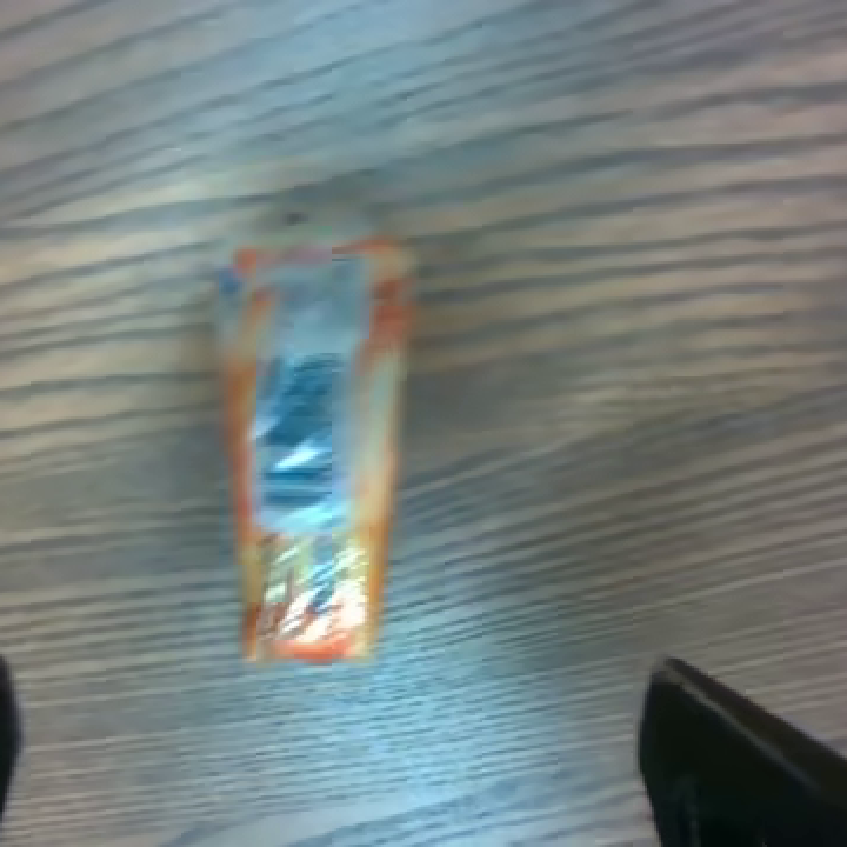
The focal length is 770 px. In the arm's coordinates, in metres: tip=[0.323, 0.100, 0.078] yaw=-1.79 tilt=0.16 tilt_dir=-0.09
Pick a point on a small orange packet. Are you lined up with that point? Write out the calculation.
Small orange packet: pixel (328, 363)
Where the gripper would land: (334, 471)
Error right in the picture ≈ -0.001 m
Error up in the picture ≈ 0.033 m
Picture right, in the arm's axes = (cos(yaw), sin(yaw)) = (cos(-1.79), sin(-1.79)) = (-0.217, -0.976)
Picture up, in the arm's axes = (-sin(yaw), cos(yaw)) = (0.976, -0.217)
Move = error right · picture right + error up · picture up = -0.001 · (-0.217, -0.976) + 0.033 · (0.976, -0.217) = (0.032, -0.006) m
Target = tip + move = (0.323, 0.100) + (0.032, -0.006) = (0.355, 0.094) m
Length of the move = √(0.032² + (-0.006)²) = 0.033 m
Lined up (within 0.02 m)? 0.033 ≥ 0.02, so no
